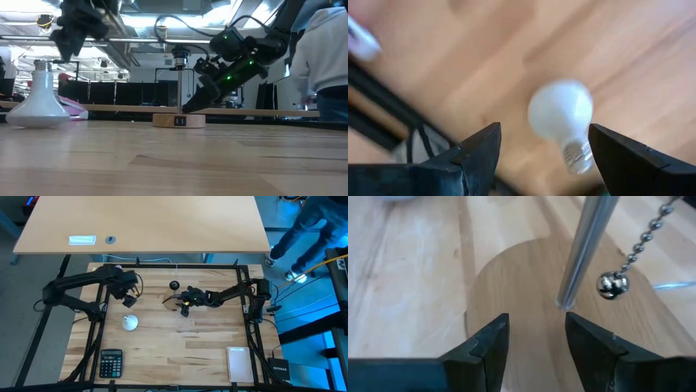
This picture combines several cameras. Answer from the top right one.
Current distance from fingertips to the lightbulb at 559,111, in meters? Something like 0.144 m.
